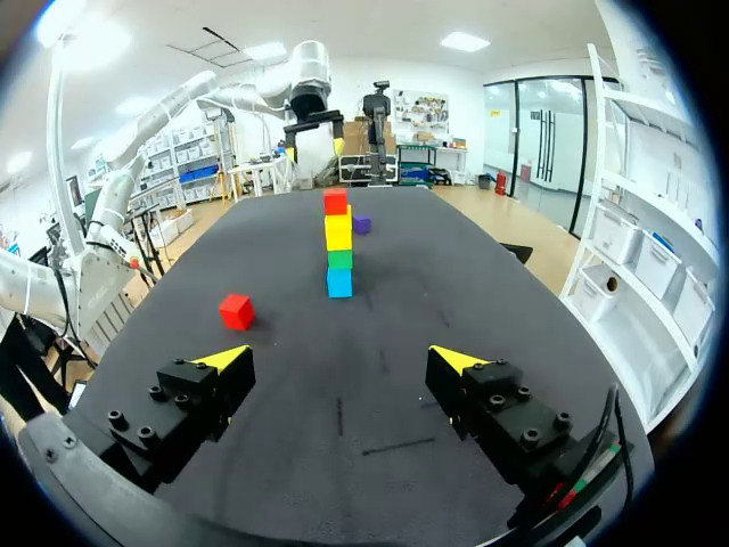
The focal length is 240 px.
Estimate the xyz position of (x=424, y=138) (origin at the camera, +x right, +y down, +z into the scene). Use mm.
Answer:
(1489, -2489, 4109)

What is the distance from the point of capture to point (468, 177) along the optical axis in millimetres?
4413

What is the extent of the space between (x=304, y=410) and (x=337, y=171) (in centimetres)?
426.8

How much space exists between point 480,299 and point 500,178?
15.436 feet

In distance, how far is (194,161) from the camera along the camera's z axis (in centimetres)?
363.2

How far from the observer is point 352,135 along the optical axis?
11.880 feet

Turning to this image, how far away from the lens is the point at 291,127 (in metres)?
0.46

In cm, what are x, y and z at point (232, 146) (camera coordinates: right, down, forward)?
(-218.2, -224.0, 377.8)

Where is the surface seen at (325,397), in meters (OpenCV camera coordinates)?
(-0.021, 0.116, 0.189)

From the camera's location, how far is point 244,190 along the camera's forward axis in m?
3.78

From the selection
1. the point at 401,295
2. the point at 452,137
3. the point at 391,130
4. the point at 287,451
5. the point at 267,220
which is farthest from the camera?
the point at 452,137

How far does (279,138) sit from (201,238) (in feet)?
13.64

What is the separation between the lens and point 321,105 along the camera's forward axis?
427mm

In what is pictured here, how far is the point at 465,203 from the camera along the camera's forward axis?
3.19 m

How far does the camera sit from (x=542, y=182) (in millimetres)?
2862

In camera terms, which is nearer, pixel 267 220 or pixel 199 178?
pixel 267 220

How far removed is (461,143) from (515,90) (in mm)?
1733

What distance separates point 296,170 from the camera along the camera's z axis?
4083 mm

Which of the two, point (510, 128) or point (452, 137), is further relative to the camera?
point (452, 137)

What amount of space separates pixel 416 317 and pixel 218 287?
292mm

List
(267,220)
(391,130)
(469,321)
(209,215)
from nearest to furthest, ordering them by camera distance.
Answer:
1. (469,321)
2. (267,220)
3. (209,215)
4. (391,130)

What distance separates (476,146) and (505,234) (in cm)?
307.5
